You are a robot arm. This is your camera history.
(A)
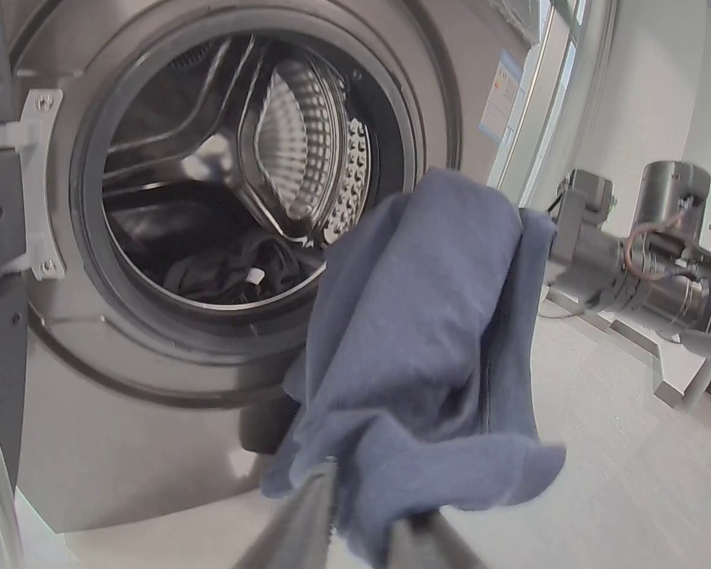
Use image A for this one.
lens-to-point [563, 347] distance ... 55.4 inches
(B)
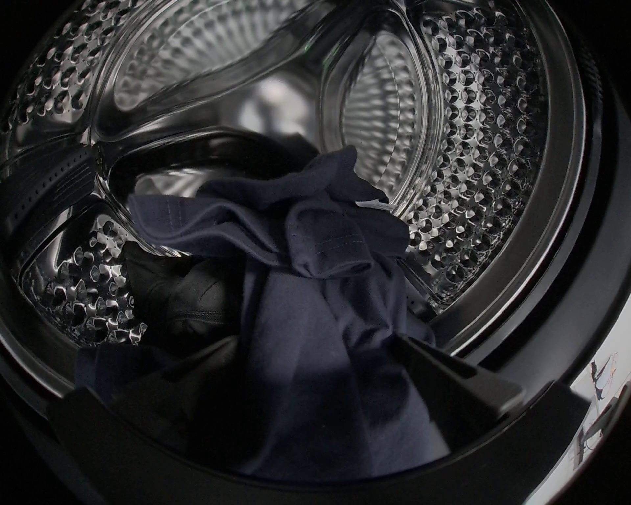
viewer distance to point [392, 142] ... 8.8 inches
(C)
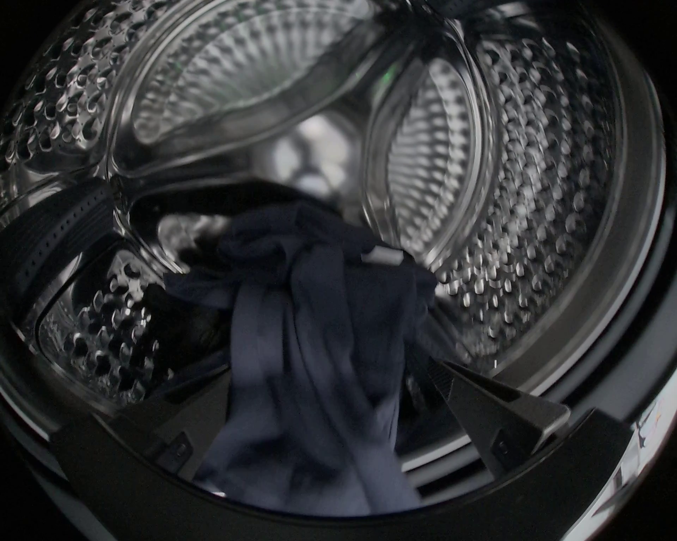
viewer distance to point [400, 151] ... 6.5 inches
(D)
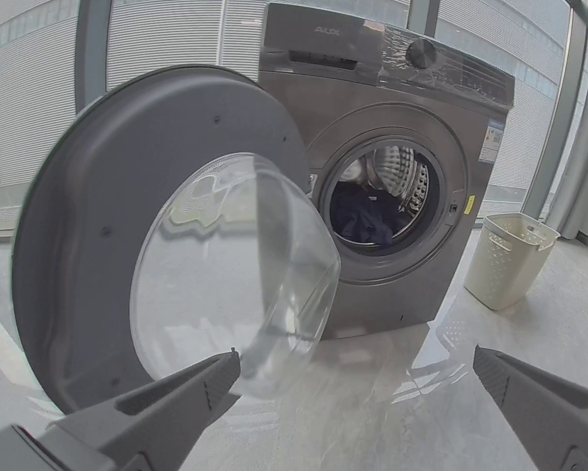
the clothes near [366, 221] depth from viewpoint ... 26.4 inches
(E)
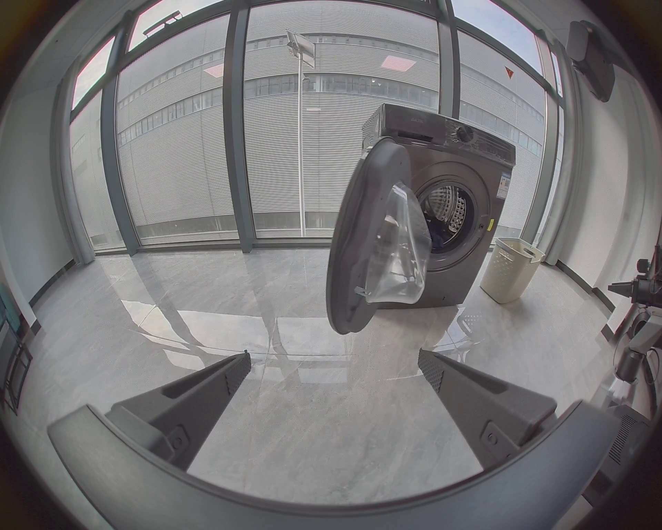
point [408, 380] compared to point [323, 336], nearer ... Point [408, 380]
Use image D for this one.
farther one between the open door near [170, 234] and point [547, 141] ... Point [547, 141]
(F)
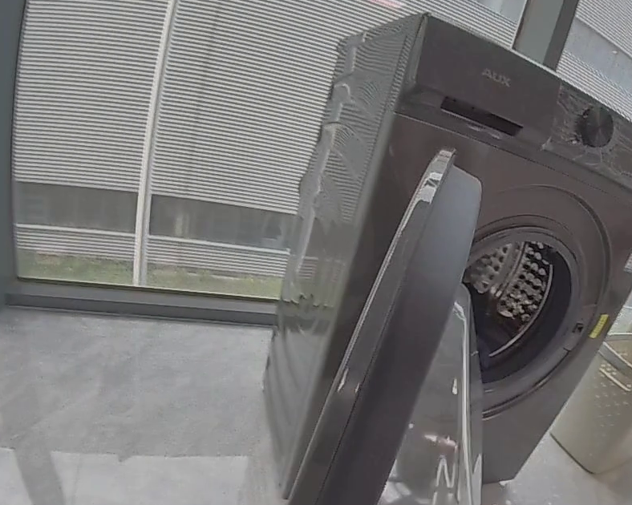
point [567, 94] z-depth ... 19.5 inches
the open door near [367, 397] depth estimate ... 5.9 inches
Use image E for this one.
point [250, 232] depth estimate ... 52.3 inches
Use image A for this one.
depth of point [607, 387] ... 44.4 inches
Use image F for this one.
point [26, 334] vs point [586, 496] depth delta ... 6.1 inches
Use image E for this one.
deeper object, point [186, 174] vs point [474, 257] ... Point [186, 174]
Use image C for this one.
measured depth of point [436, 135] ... 6.7 inches
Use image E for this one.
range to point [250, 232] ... 52.7 inches
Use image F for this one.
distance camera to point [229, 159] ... 47.0 inches
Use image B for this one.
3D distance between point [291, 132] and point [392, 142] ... 6.6 inches
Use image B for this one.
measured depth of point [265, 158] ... 6.5 inches
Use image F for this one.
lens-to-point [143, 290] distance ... 49.9 inches
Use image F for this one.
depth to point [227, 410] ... 36.7 inches
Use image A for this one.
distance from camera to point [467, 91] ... 12.3 inches
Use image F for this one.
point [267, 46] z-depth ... 43.3 inches
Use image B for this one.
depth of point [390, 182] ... 10.2 inches
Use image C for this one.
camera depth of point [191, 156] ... 4.8 inches
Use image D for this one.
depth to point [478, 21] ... 32.7 inches
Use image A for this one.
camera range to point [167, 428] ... 11.2 inches
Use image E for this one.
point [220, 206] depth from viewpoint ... 49.2 inches
